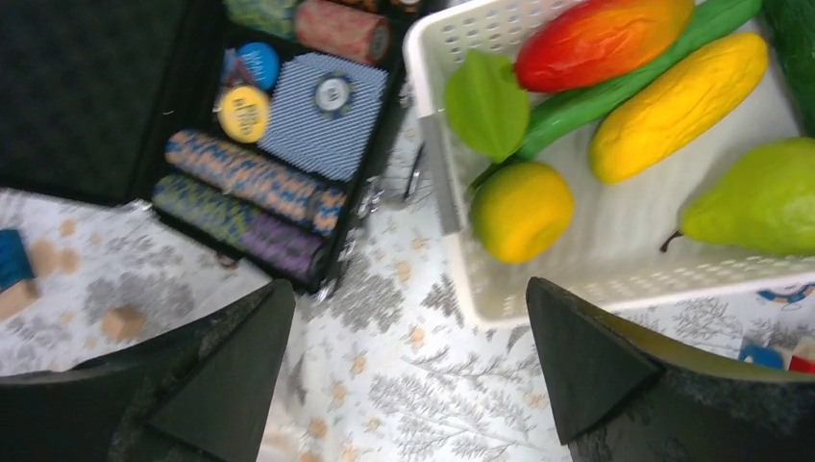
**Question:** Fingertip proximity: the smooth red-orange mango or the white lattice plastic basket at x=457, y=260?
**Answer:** The white lattice plastic basket

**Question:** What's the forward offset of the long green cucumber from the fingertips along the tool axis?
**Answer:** 180 millimeters

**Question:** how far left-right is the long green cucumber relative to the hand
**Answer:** 132 millimeters to the right

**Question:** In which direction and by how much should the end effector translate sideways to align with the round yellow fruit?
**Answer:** 73 millimeters to the right

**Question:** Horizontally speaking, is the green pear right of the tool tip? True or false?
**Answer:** True

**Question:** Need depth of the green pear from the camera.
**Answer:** 247 millimeters

